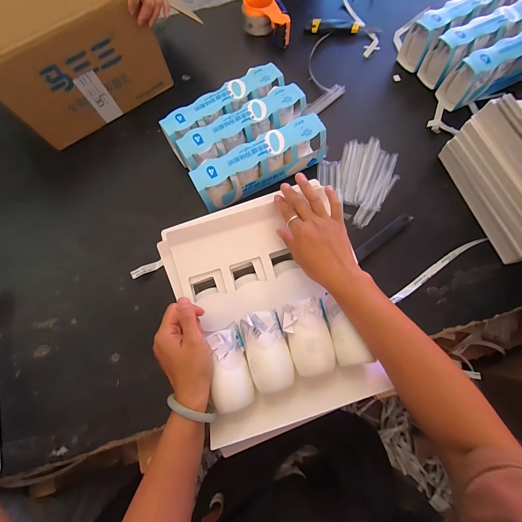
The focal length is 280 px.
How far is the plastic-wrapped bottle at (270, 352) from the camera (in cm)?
37.5
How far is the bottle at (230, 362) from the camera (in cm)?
37.4
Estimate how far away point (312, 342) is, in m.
0.357
